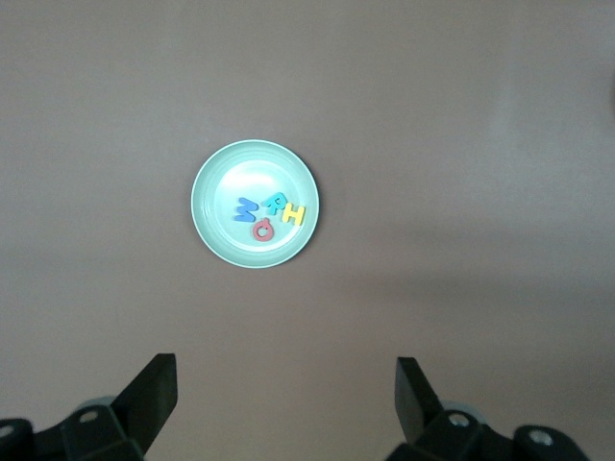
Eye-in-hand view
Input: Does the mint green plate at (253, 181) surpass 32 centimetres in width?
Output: no
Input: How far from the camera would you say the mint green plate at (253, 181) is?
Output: 596 millimetres
